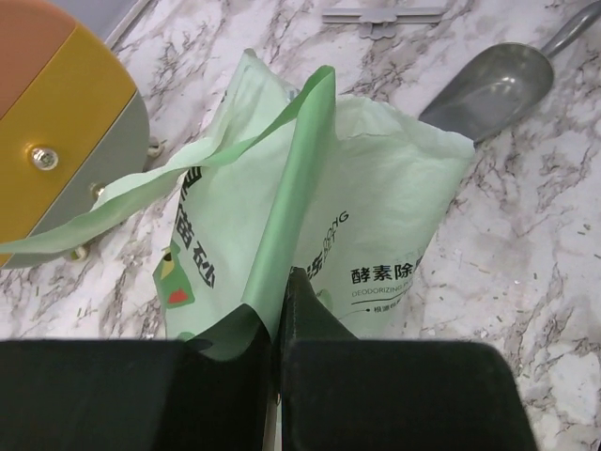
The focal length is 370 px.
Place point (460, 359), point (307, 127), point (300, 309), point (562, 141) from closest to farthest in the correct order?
point (460, 359) < point (300, 309) < point (307, 127) < point (562, 141)

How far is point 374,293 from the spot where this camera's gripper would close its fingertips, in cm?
8.2

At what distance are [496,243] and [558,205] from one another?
0.238ft

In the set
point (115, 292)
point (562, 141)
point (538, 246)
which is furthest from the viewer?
point (115, 292)

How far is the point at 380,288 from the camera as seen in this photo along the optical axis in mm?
212

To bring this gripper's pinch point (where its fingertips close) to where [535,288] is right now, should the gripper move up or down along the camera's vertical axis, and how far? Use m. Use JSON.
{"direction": "down", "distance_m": 0.036}

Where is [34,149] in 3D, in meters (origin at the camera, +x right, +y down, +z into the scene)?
(-0.230, -0.069, 0.310)

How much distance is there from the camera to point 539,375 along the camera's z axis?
0.319 metres

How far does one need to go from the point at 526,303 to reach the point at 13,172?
46.7 centimetres

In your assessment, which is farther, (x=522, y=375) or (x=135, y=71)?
(x=135, y=71)

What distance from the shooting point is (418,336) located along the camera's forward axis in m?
0.346

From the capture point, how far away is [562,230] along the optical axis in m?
0.351

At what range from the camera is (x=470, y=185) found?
1.248ft

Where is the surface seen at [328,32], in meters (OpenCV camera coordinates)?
(0.031, -0.256, 0.473)

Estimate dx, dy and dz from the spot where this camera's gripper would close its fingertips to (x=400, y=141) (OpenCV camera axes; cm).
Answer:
(5.2, -6.0, 2.1)

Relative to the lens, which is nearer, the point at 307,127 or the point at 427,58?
the point at 307,127

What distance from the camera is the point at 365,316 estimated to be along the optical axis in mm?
224

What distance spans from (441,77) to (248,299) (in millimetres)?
414

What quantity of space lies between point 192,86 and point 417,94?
0.289m

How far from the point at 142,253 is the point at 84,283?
7.9 centimetres

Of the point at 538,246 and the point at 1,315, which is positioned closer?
the point at 538,246

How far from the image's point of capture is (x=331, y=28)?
47.4 centimetres

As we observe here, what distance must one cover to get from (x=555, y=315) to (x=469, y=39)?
0.321 m

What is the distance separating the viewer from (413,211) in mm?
187

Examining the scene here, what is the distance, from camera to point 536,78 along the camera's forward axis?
37.8 centimetres

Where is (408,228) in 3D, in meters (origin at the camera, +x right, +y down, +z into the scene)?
(0.054, -0.001, 0.191)

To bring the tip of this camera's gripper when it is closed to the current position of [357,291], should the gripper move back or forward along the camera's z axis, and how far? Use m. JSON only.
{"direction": "forward", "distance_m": 0.061}
